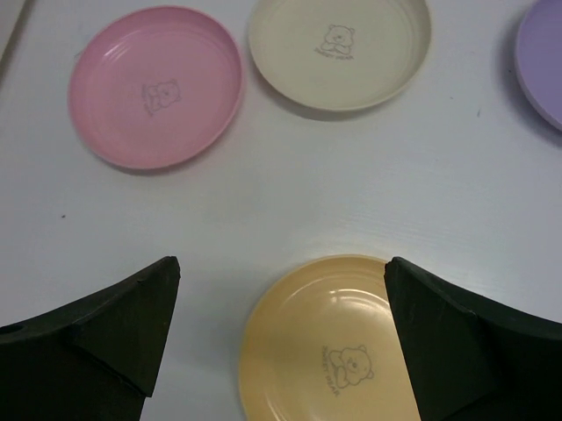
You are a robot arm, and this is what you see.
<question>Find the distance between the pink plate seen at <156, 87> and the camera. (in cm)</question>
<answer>The pink plate seen at <156, 87> sits about 39.6 centimeters away.</answer>
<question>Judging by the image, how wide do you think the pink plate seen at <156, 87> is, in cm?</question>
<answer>19.8 centimeters</answer>
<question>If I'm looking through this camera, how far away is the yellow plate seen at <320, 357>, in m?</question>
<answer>Maybe 0.318 meters.</answer>
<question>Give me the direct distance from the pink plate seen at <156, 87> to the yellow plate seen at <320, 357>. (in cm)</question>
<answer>Somewhere around 34.2 centimeters.</answer>
